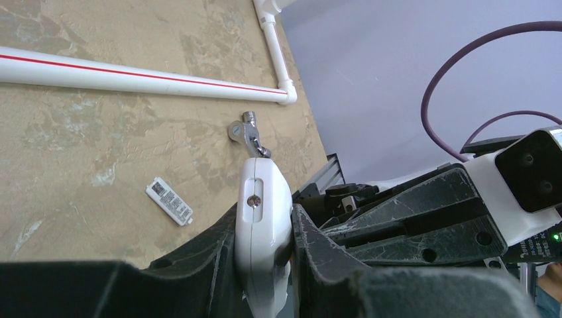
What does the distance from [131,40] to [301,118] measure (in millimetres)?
413

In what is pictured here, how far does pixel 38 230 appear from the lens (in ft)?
0.683

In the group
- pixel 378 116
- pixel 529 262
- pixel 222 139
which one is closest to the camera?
pixel 529 262

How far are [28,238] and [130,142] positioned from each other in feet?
0.382

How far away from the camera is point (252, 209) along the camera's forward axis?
104 millimetres

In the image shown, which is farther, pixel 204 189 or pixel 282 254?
pixel 204 189

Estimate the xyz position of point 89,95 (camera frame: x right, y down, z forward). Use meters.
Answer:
(-0.183, -0.062, 0.263)

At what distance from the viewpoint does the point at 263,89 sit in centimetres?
49.5

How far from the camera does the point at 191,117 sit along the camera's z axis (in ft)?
1.208

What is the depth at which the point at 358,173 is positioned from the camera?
78.8cm

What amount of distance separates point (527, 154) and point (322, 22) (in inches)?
25.82

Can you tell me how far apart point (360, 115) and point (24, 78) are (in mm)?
662

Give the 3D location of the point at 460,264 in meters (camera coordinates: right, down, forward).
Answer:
(0.105, 0.062, 0.169)

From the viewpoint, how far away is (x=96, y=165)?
25.4 centimetres

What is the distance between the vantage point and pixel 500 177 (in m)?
0.181

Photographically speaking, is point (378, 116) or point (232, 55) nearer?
point (232, 55)

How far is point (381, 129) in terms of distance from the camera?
28.67 inches

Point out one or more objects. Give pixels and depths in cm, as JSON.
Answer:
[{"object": "small white labelled plate", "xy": [169, 201], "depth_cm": 30.4}]
